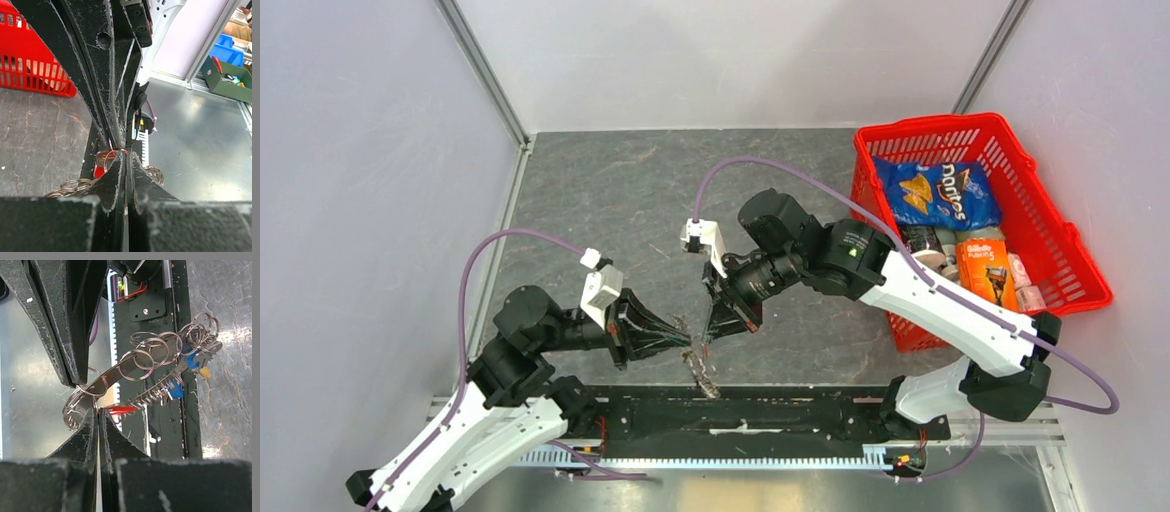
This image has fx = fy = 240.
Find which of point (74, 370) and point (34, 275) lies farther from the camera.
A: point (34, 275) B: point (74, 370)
B
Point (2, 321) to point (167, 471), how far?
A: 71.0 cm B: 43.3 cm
A
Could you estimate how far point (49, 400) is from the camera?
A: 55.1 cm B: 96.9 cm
A
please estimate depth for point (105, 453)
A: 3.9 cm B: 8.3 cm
B
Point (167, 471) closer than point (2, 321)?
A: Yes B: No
A
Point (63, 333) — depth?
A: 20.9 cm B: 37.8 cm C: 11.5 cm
C
